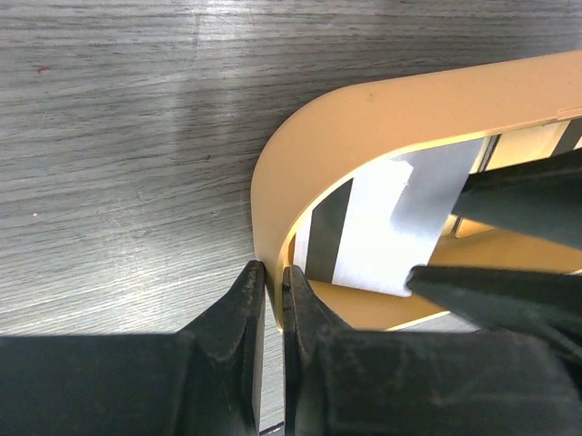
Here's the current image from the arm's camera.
Give me the range from the camera to point (369, 98). Use meters. Leave out the unit.
0.115

i need the depth for point (470, 217)
Use meters. Leave out the unit.
0.151

point (377, 107) vs point (133, 240), which is further away
point (133, 240)

Which object lies further away from the lens, point (498, 314) or point (309, 326)?
point (498, 314)

Find the distance between point (409, 250) and the camera. Use meters. Leave out the unit.
0.162

I want to know how far point (133, 240) is from point (309, 326). Use meters. Leave out the unit.
0.081

